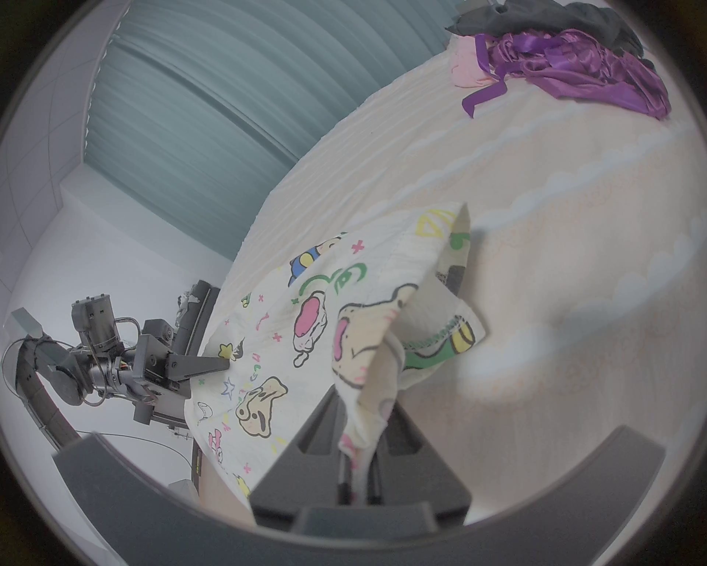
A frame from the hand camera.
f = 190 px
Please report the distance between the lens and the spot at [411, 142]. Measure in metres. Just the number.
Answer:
0.208
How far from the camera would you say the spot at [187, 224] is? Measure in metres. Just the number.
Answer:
1.710
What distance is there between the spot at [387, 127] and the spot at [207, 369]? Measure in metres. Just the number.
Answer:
0.474
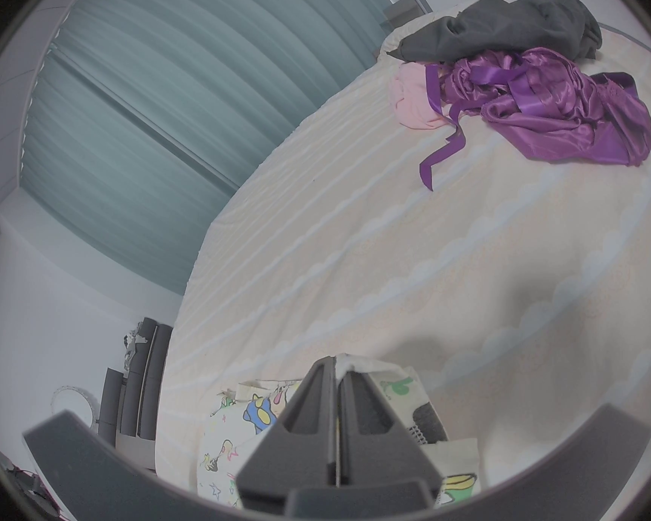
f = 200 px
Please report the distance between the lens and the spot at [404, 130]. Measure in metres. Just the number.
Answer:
0.260
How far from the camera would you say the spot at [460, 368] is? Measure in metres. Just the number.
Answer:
0.099
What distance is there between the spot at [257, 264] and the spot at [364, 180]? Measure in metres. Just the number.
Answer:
0.250
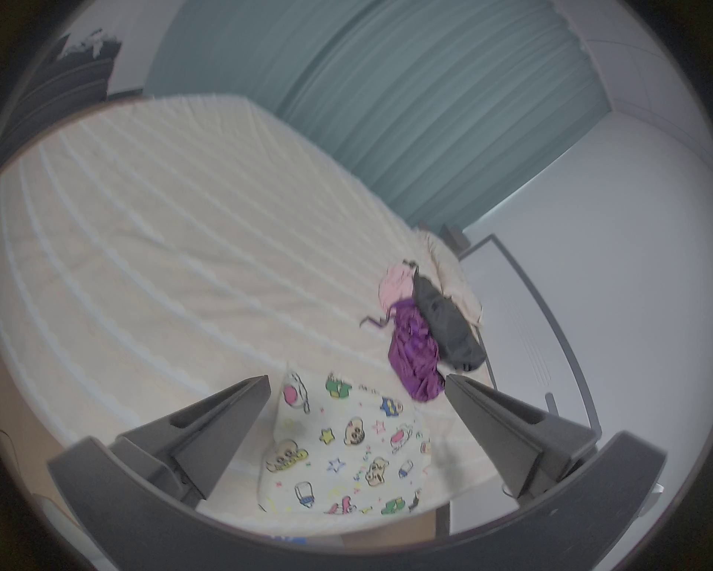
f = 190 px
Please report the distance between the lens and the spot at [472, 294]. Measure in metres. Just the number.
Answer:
1.104
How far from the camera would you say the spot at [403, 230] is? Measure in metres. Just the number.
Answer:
1.159
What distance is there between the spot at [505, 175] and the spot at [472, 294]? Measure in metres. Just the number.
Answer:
1.119
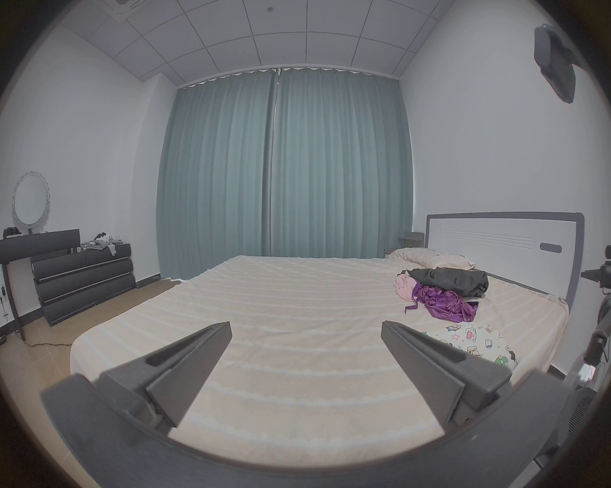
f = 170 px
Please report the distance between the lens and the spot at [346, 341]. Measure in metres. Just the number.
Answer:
0.406
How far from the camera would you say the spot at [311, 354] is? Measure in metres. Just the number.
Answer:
0.361
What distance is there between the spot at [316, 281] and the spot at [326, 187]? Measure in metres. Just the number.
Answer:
1.182
